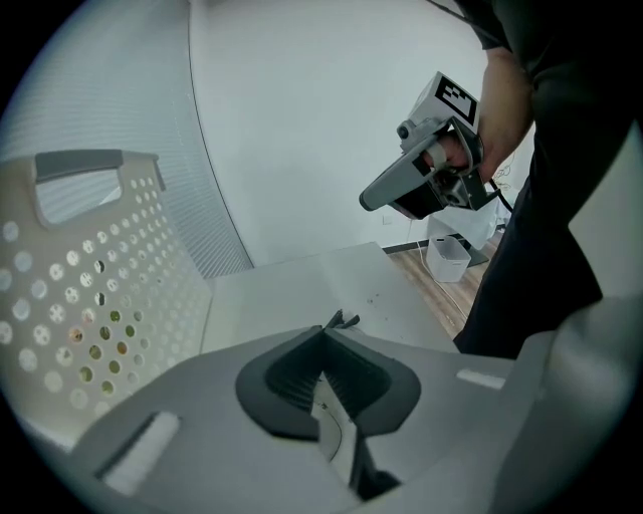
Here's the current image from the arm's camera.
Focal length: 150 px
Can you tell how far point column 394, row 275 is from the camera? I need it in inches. 7.5
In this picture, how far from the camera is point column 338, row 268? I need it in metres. 0.224
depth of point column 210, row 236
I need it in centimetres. 65.9
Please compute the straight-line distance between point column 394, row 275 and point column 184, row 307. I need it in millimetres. 263
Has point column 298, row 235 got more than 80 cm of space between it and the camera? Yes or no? Yes
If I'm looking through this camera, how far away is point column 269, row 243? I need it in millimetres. 1069
